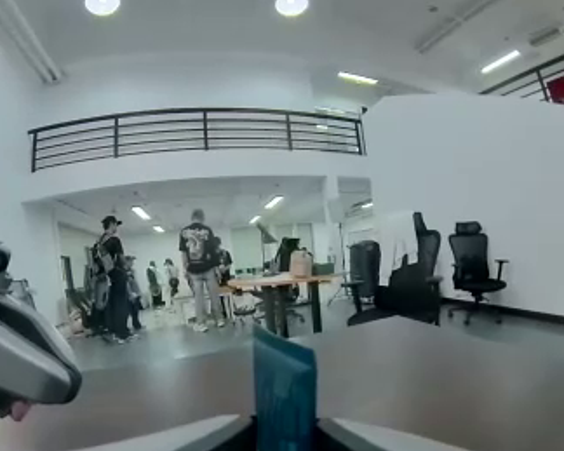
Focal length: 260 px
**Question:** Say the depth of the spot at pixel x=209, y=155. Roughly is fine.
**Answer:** About 436 cm

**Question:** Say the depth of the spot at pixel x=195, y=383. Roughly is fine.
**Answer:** About 26 cm

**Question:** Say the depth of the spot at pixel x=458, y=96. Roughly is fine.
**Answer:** About 308 cm

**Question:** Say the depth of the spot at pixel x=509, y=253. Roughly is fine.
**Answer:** About 246 cm

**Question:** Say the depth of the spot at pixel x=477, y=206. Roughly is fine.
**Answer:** About 287 cm

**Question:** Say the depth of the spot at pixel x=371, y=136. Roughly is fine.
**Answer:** About 483 cm

